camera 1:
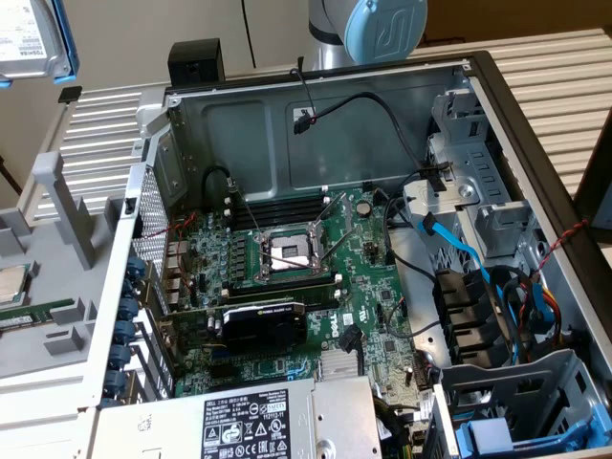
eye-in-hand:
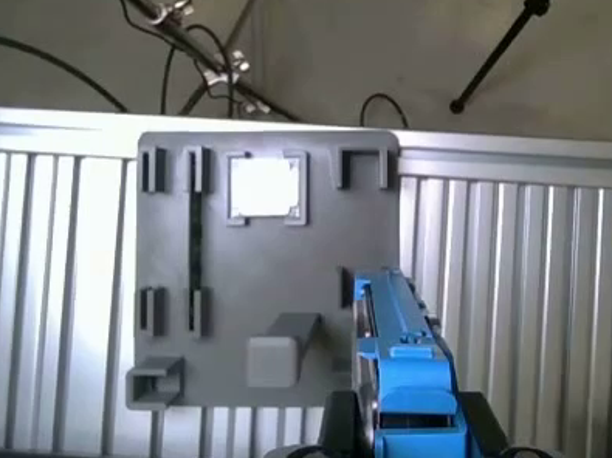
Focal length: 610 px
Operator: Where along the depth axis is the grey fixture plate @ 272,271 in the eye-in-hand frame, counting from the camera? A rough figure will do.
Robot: Approximately 0.49 m
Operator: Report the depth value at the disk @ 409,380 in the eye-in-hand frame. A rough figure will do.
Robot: Approximately 0.12 m
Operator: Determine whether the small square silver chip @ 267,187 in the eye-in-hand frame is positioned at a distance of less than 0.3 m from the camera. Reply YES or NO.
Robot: NO
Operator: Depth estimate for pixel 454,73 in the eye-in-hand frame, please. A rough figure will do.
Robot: Approximately 1.30 m
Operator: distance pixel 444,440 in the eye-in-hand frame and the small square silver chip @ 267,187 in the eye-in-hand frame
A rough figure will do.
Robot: Approximately 0.37 m
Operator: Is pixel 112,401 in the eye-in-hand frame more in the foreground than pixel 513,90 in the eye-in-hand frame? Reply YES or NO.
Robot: YES
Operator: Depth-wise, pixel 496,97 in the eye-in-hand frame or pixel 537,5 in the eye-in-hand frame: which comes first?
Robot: Pixel 537,5 in the eye-in-hand frame
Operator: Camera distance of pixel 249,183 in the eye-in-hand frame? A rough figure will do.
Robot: Approximately 0.47 m
